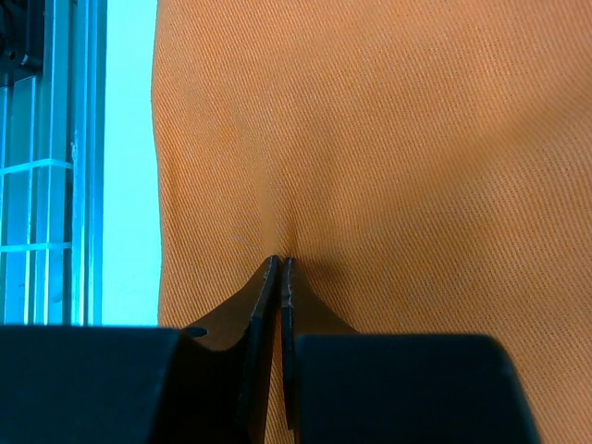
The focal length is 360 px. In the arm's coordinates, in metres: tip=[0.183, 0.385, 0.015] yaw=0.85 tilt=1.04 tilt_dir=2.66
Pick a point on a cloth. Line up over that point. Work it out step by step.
Cloth: at (400, 143)
Where the gripper would land: (280, 267)
Error right in the picture ≈ 0.049 m
Error up in the picture ≈ 0.047 m
Picture right, in the arm's axes = (cos(yaw), sin(yaw)) = (cos(0.85), sin(0.85)) = (0.660, 0.751)
Picture up, in the arm's axes = (-sin(yaw), cos(yaw)) = (-0.751, 0.660)
Move = error right × picture right + error up × picture up = 0.049 × (0.660, 0.751) + 0.047 × (-0.751, 0.660) = (-0.003, 0.068) m
New position = tip + move = (0.183, 0.385) + (-0.003, 0.068) = (0.180, 0.453) m
Distance to move = √((-0.003)² + 0.068²) = 0.068 m
Lined up before the move (within 0.02 m)? 0.068 ≥ 0.02, so no
